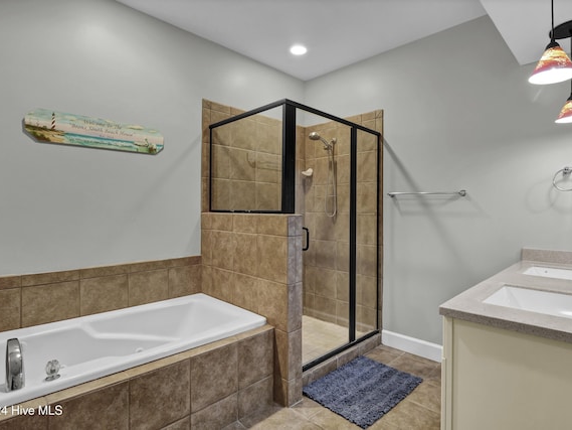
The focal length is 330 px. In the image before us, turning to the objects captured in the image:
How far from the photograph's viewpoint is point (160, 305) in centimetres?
241

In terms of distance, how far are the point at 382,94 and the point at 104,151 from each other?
234 cm

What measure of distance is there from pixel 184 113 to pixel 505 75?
2387mm

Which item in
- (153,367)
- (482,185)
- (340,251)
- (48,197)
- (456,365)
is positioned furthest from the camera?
(340,251)

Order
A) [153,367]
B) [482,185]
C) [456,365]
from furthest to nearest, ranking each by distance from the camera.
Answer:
1. [482,185]
2. [153,367]
3. [456,365]

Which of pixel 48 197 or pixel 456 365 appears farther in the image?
pixel 48 197

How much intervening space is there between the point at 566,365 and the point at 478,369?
10.9 inches

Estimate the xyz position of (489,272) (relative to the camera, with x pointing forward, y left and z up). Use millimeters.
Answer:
(2372, -1497, -422)

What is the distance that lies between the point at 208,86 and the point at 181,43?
360 millimetres

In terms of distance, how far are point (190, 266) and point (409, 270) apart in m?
1.86

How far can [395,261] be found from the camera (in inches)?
114

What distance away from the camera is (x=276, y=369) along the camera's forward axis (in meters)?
2.08

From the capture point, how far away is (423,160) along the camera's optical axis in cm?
271

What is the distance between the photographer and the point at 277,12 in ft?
7.84

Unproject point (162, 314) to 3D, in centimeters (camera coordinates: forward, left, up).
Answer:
(238, 89, -72)

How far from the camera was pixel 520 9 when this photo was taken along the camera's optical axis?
166 cm

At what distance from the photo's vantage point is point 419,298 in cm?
275

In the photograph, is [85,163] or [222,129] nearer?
[85,163]

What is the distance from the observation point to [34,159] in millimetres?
1965

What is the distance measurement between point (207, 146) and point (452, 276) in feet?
7.40

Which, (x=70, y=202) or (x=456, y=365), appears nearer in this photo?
(x=456, y=365)

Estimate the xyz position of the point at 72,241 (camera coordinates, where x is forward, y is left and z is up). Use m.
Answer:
(2.10, 1.35, -0.17)

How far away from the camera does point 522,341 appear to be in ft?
3.71
